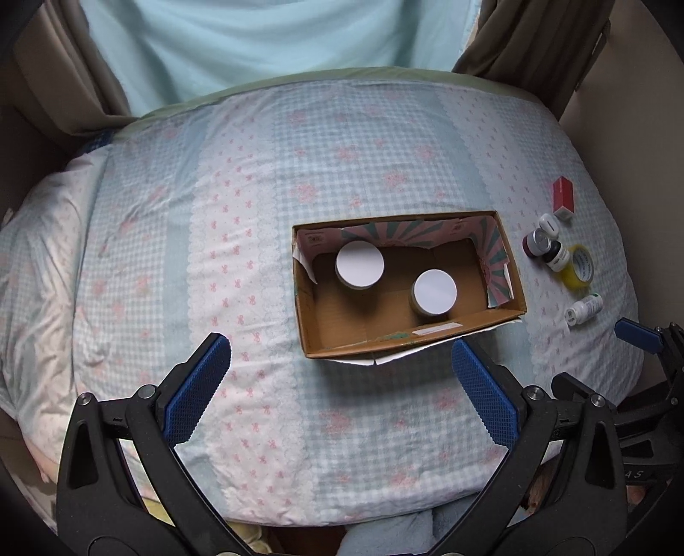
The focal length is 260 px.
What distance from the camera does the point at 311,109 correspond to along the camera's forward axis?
1.792 feet

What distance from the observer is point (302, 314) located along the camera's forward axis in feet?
1.04

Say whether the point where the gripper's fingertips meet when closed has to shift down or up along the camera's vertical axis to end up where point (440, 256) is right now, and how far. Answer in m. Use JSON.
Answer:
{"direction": "up", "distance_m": 0.043}

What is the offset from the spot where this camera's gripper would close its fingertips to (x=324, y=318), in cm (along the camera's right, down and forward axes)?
(-2.8, 5.3, 27.4)

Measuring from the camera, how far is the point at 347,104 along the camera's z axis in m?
0.55

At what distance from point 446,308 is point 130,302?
1.938 ft

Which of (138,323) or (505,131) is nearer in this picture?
(138,323)

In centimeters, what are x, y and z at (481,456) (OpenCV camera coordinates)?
(24.2, 34.0, 31.7)

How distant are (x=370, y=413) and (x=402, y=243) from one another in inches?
10.98

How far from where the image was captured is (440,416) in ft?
1.15

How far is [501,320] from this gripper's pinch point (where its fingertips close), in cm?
28.7

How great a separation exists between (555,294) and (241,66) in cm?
115.8

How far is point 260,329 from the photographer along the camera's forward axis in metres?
0.40

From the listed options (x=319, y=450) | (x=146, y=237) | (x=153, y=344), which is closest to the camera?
(x=319, y=450)

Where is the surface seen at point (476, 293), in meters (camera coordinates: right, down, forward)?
(0.235, 0.056, 0.419)

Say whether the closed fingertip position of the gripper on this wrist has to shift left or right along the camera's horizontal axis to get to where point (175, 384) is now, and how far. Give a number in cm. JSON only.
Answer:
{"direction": "left", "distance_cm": 5.9}

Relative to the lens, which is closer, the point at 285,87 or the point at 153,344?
the point at 153,344

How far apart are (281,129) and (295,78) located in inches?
8.44

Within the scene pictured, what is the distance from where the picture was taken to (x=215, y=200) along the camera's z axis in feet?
1.55

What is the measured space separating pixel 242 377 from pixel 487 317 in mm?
391

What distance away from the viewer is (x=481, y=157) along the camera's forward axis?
51.2cm

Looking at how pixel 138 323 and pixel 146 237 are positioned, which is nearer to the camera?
pixel 138 323

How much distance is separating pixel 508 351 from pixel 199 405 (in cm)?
48.1

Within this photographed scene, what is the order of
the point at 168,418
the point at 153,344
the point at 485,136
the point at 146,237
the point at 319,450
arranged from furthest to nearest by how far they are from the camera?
the point at 485,136 > the point at 146,237 > the point at 153,344 > the point at 319,450 > the point at 168,418

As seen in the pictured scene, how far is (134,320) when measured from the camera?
1.288 ft

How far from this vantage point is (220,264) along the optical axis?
0.43m

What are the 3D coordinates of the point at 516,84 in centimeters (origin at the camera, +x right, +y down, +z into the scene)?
(65.1, -66.4, 65.0)
